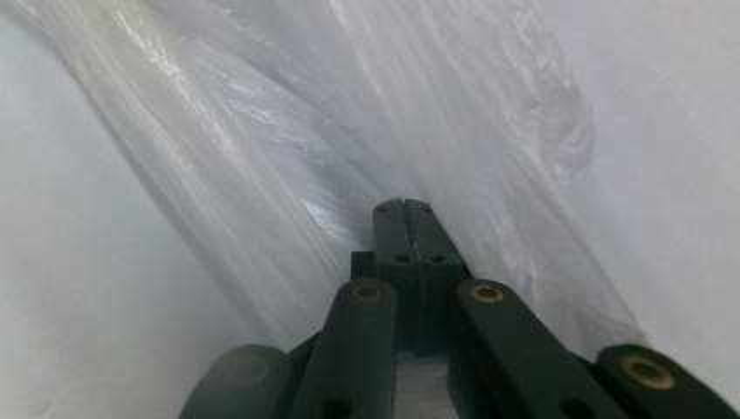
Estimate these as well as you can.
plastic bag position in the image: column 288, row 131
